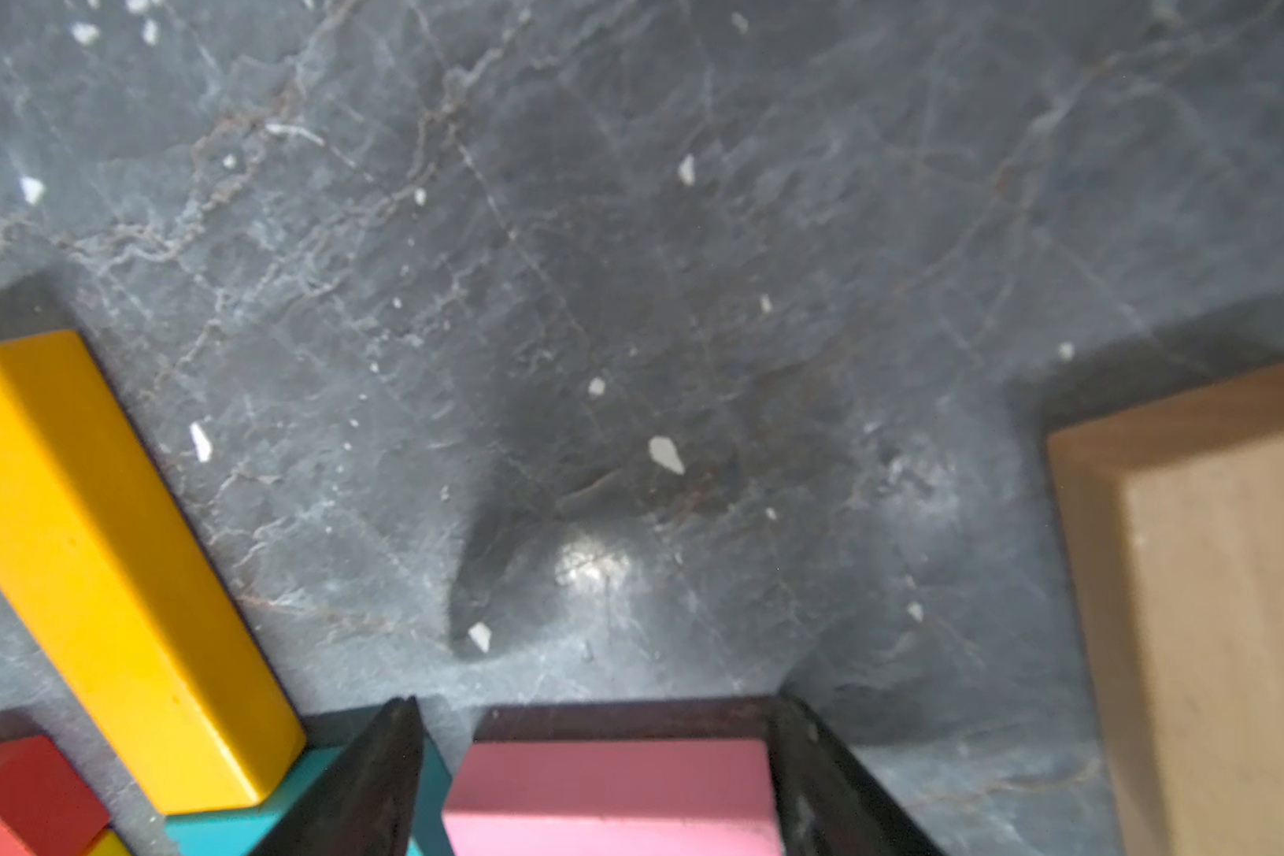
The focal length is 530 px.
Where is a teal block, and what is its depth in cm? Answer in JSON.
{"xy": [217, 838], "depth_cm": 11.1}
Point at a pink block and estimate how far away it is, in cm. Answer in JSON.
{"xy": [564, 815], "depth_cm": 9.3}
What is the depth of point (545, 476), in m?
0.088
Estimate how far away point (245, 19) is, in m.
0.072
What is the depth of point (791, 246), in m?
0.071
